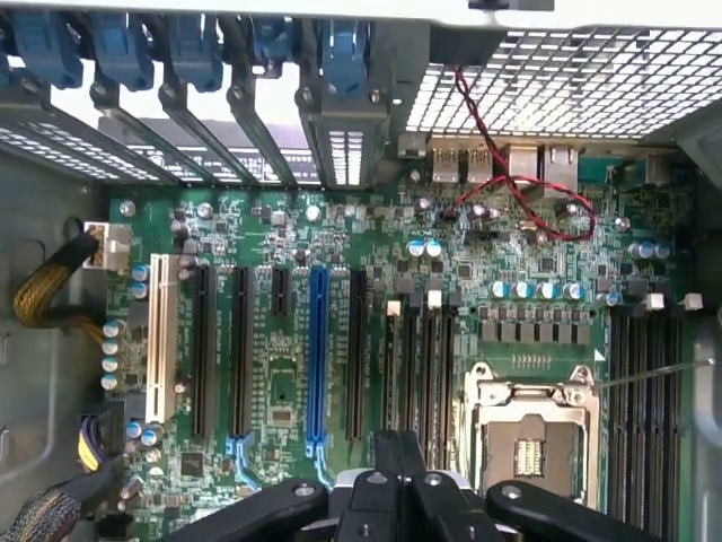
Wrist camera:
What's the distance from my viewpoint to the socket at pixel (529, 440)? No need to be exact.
24 centimetres
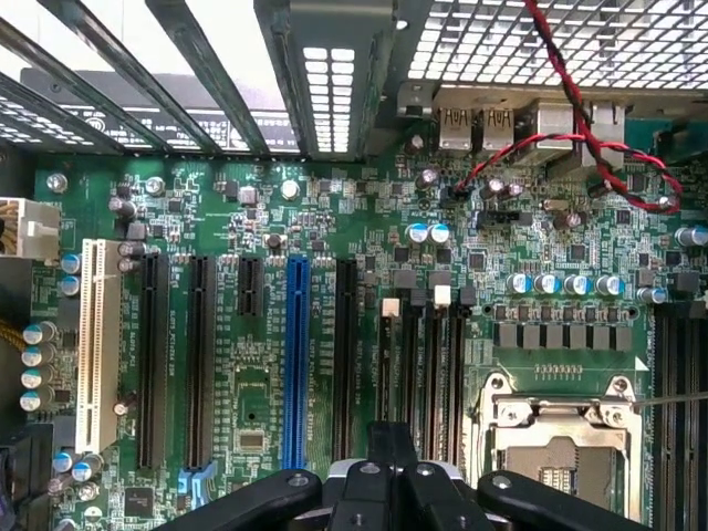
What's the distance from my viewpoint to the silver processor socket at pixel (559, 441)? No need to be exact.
19 centimetres
